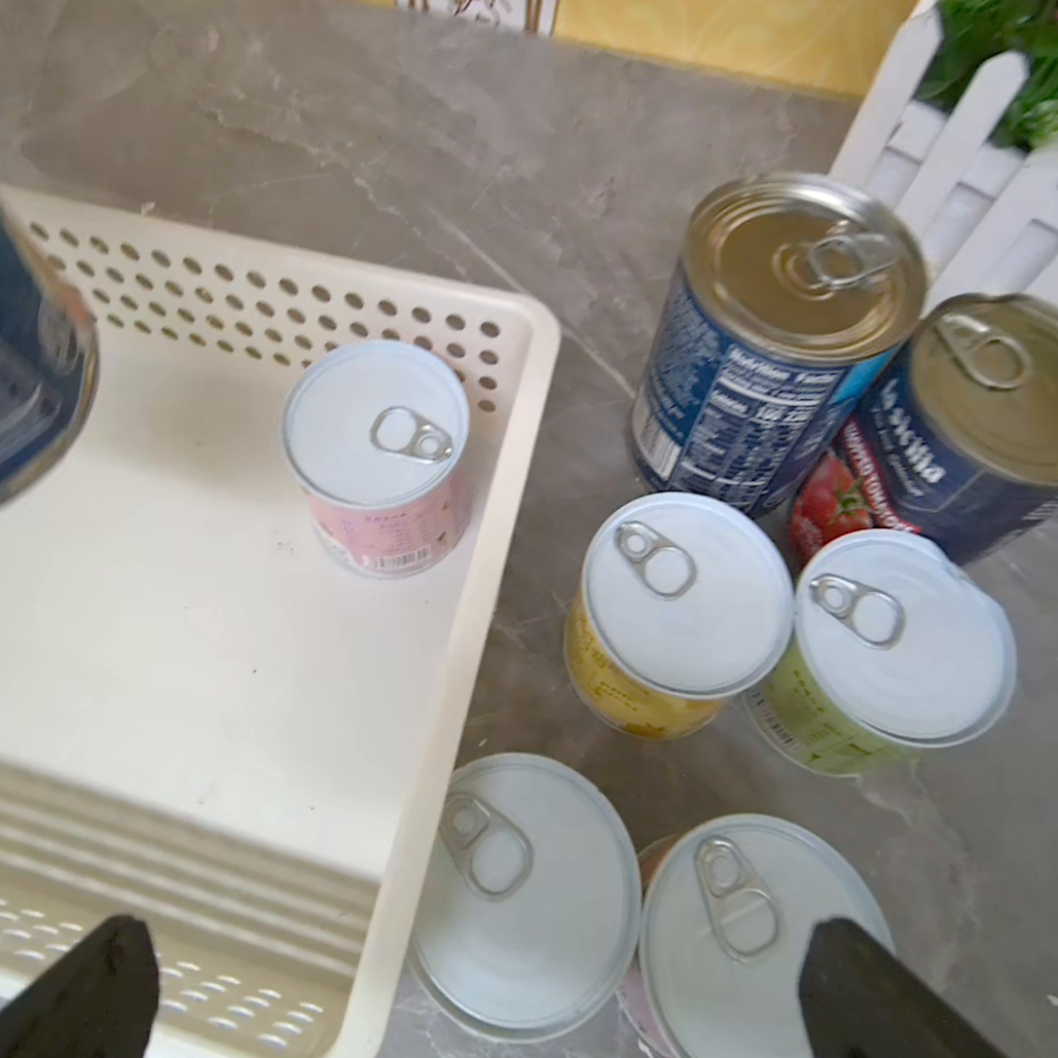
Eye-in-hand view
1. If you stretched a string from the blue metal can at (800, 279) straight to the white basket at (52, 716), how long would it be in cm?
33.4 cm
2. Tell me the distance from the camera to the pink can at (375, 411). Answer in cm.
28.2 cm
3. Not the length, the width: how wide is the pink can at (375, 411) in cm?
6.9 cm
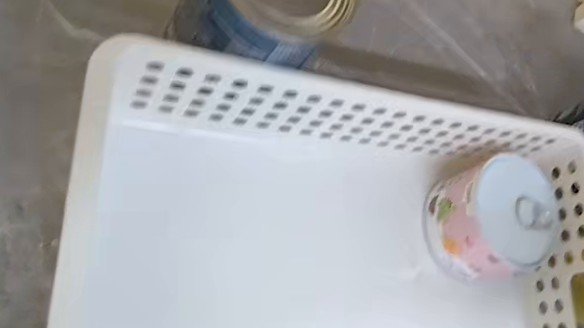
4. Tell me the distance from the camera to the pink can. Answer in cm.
38.8 cm
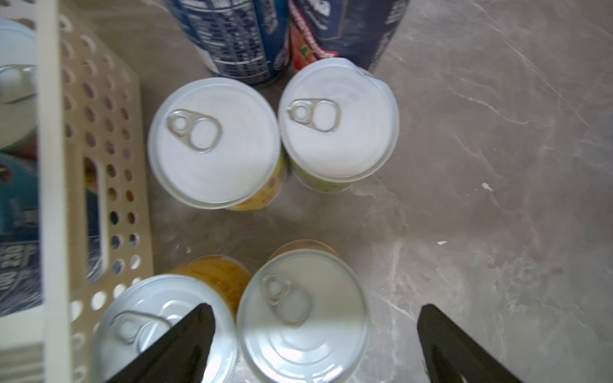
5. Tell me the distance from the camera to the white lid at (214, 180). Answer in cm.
12.8 cm
